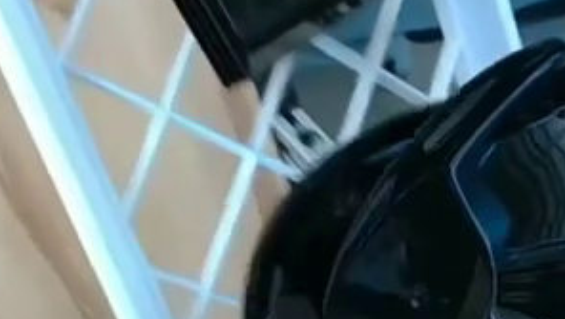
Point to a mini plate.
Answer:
(489, 281)

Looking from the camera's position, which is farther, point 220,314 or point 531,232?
point 220,314

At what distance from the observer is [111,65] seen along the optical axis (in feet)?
0.916

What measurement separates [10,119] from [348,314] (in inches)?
8.16

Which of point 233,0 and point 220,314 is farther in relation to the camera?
point 220,314

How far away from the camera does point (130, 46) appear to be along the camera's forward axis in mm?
284

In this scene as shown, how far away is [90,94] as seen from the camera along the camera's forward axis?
0.900ft

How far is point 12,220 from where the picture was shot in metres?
0.256

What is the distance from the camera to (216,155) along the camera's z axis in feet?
0.996

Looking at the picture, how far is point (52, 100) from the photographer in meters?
0.124

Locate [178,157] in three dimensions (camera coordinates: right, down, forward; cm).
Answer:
(-4.9, 0.0, 29.4)

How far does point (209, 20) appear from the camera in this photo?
0.130 meters

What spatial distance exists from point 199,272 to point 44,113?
186 millimetres

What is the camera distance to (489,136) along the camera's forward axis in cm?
12.1

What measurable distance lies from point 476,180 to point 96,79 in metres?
0.200

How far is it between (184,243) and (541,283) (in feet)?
0.650

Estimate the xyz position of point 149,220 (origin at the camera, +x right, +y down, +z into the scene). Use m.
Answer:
(-0.062, 0.029, 0.285)
